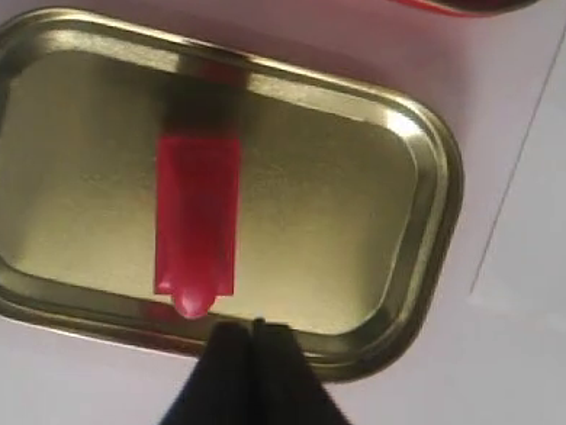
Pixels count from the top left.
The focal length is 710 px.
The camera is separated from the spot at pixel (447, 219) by 20.4 cm.
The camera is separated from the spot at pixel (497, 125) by 20.9 cm.
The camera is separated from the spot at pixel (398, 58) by 20.1 cm.
